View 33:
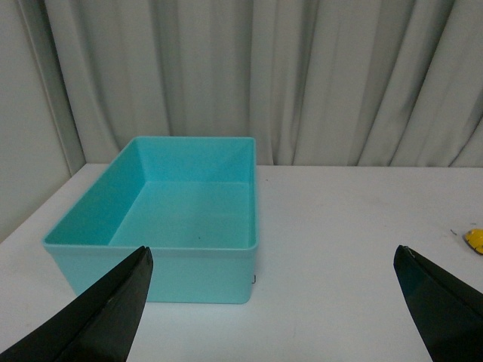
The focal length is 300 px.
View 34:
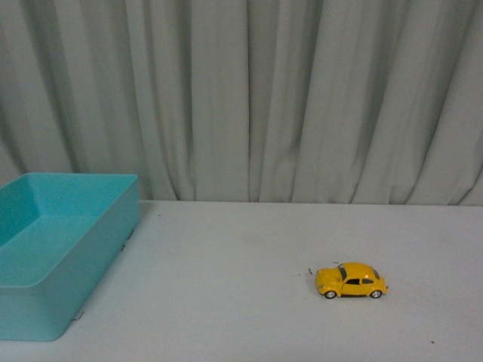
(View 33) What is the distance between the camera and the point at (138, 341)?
334 mm or so.
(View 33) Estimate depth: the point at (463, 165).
Close to 690 mm.
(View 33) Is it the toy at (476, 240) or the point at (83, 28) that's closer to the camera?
Should be the toy at (476, 240).
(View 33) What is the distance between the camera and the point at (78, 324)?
About 65 mm.
